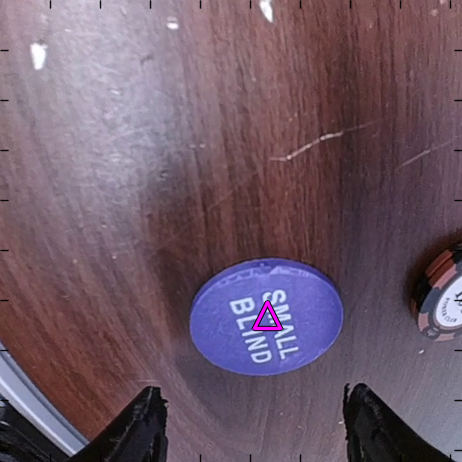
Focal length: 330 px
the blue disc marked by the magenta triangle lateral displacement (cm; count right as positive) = 0.3
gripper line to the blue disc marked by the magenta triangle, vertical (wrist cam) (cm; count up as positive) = 2.6
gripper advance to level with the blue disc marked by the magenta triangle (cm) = 1.3
